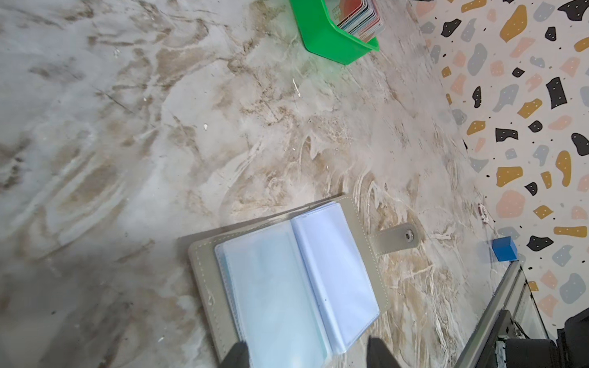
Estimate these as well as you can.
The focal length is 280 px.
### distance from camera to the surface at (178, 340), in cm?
I'd estimate 14 cm.

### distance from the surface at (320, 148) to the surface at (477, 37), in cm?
Around 60 cm.

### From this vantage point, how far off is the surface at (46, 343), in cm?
That's 11 cm.

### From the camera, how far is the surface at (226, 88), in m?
0.21 m, roughly.

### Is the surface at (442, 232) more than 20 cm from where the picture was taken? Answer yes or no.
Yes

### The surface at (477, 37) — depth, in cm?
Somewhere near 62 cm.

